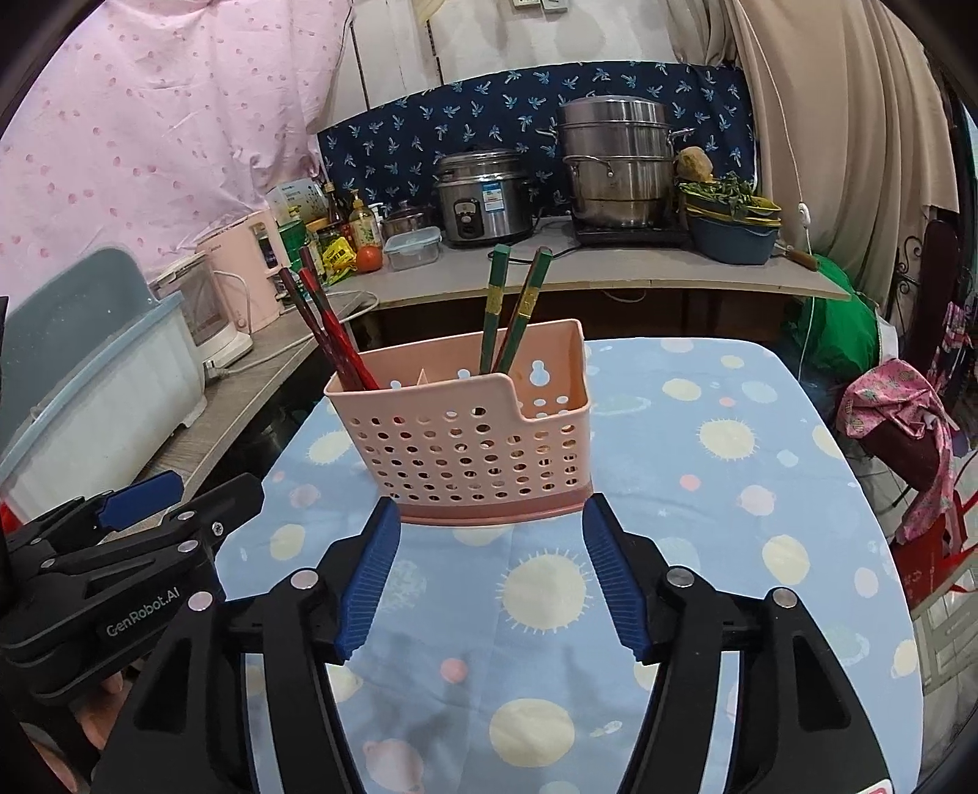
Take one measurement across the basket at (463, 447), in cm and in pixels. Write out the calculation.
Real size: about 15.9 cm
Edges: (450, 337), (478, 524)
Size in pixels = sqrt((478 - 450)^2 + (524 - 337)^2) = 189 px
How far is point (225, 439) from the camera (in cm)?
39.6
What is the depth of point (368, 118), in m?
0.939
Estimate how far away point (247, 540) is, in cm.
33.6
